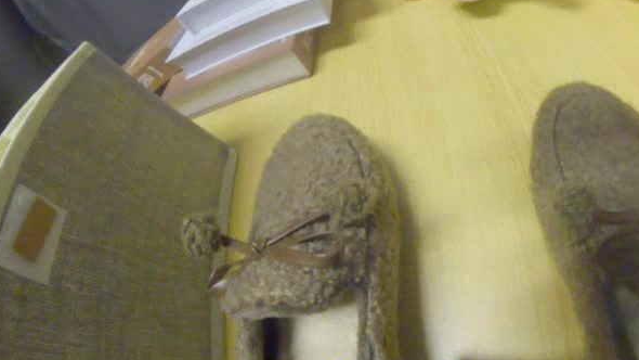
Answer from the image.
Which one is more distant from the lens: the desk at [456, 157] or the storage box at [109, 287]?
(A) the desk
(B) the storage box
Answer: A
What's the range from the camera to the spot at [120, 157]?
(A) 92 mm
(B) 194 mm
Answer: B
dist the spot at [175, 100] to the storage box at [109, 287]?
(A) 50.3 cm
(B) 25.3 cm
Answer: B
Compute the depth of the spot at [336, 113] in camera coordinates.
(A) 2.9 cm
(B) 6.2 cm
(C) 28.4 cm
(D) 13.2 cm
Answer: C
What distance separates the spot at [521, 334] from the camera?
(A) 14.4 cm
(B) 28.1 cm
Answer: A
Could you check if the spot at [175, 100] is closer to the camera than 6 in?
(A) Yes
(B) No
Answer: B
